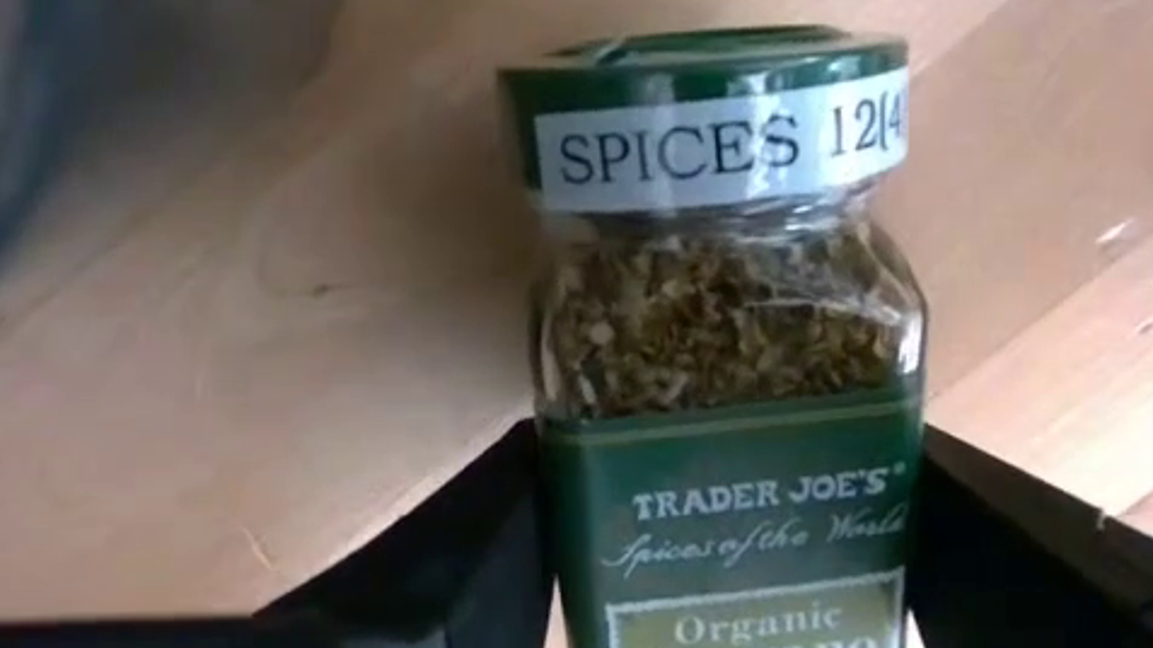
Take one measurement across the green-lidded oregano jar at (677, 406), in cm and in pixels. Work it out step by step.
True size ≈ 4.2 cm
Endpoints: (539, 416), (922, 389)
Size in the image = √((922 - 539)² + (416 - 389)²) = 384 px
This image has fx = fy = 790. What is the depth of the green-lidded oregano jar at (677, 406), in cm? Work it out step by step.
Depth = focal length · true size / size in the image = 790 · 4.2 / 384 = 8.6 cm
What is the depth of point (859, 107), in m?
0.077
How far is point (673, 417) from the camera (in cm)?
8.3
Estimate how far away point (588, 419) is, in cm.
8.3
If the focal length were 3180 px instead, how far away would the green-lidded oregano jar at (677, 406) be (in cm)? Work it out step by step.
Depth = focal length · true size / size in the image = 3180 · 4.2 / 384 = 34.8 cm
